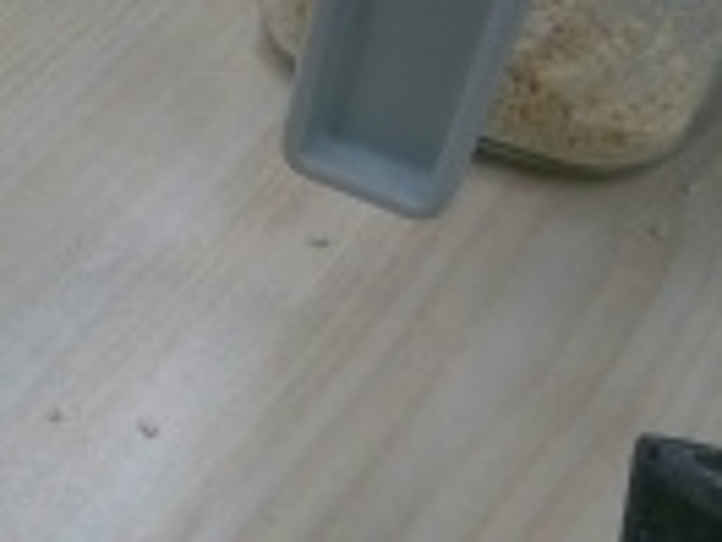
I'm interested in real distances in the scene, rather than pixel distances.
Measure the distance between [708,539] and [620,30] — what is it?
3.89 inches

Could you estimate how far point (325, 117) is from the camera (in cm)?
14.7

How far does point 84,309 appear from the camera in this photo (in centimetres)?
16.1

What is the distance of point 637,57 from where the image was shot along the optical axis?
179mm

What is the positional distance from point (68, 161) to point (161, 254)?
23 mm

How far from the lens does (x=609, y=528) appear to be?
0.514 feet

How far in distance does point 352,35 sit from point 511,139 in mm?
54

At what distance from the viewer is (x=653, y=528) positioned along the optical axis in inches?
3.76

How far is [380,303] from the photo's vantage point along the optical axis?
0.566 feet

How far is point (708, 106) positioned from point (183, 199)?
8.7cm

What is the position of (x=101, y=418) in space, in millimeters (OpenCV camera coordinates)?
(-33, 19, 151)

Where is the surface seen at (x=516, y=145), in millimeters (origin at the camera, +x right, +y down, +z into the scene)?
(21, -18, 188)

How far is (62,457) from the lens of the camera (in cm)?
14.6

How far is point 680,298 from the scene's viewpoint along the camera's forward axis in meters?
0.184

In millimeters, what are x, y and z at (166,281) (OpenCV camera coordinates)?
(-27, 1, 168)

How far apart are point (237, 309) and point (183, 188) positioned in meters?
0.024

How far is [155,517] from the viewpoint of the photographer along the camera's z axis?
14.4cm
